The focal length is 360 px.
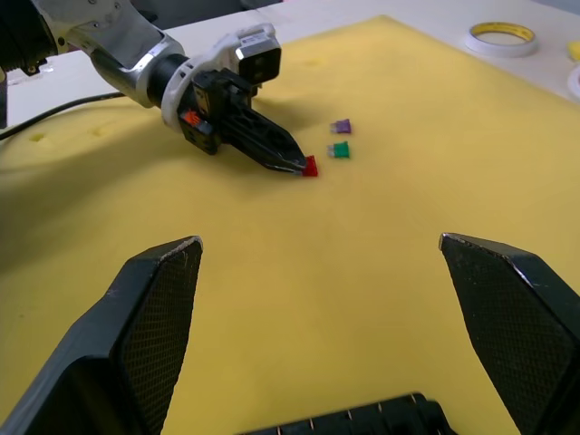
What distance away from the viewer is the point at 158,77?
294 millimetres

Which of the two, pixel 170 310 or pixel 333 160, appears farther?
pixel 333 160

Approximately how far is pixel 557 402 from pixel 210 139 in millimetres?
271

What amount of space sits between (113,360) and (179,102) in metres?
0.263

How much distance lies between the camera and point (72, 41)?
0.915 ft

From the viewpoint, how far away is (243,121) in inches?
11.23

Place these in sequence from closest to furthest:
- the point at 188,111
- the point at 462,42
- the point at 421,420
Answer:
the point at 421,420 < the point at 188,111 < the point at 462,42

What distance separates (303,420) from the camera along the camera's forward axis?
0.152 metres

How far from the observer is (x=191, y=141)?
307mm

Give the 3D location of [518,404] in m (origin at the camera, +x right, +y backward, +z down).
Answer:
(0.045, -0.069, 0.038)

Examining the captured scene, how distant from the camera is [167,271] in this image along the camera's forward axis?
7.5 cm

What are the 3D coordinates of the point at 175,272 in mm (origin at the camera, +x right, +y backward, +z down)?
(-26, -81, 13)

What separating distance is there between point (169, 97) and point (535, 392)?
288mm

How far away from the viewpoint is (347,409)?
15.2 cm

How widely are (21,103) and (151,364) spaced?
0.470m

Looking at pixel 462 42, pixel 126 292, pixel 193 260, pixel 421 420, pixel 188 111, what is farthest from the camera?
pixel 462 42

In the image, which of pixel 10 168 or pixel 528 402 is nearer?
pixel 528 402

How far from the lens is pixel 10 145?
1.147 ft

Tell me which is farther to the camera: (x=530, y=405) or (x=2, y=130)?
(x=2, y=130)

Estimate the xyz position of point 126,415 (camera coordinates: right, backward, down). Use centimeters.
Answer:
(-2.9, -6.1, 3.6)

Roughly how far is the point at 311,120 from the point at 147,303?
0.302 metres

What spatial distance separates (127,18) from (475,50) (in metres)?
0.429

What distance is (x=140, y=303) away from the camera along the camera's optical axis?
63 mm
